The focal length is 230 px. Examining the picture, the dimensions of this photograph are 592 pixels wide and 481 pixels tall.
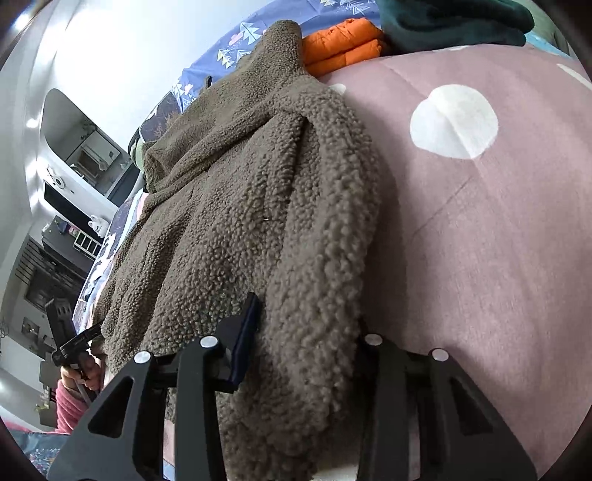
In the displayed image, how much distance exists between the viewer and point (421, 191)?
107 millimetres

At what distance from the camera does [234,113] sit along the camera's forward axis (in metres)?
0.285

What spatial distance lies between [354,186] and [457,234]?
54mm

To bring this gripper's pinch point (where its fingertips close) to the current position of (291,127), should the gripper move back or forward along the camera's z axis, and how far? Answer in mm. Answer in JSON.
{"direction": "forward", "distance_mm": 36}

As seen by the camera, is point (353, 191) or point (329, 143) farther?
point (329, 143)

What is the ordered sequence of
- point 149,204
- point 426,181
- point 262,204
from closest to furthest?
1. point 426,181
2. point 262,204
3. point 149,204

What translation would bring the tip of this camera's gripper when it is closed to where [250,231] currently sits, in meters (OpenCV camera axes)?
(-0.027, -0.044, 0.008)

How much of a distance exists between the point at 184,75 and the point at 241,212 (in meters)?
1.389

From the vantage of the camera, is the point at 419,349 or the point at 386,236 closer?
the point at 419,349

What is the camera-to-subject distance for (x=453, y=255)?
84 millimetres

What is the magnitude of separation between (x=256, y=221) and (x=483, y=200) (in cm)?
12.8

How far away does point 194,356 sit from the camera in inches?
2.68

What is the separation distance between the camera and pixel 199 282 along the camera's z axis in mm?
138

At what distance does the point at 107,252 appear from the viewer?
87.5cm

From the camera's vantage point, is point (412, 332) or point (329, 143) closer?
point (412, 332)

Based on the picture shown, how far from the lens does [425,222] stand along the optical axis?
0.325 feet

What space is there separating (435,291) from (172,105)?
61.14 inches

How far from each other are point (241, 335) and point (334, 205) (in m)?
0.067

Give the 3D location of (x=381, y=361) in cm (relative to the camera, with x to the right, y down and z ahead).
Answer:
(3.0, 4.0, 6.6)

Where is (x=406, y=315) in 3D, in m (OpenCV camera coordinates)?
(0.049, 0.032, 0.087)

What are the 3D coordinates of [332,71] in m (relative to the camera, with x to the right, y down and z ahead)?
(0.062, -0.272, 0.284)

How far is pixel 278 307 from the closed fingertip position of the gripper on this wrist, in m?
0.038

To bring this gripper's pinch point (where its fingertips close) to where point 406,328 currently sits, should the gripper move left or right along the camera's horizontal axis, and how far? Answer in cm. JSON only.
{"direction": "right", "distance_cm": 4.7}

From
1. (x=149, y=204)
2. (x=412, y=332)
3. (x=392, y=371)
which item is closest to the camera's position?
(x=392, y=371)

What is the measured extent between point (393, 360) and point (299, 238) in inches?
2.74

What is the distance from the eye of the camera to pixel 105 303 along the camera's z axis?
246 mm

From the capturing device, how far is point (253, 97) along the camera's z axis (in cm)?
26.4
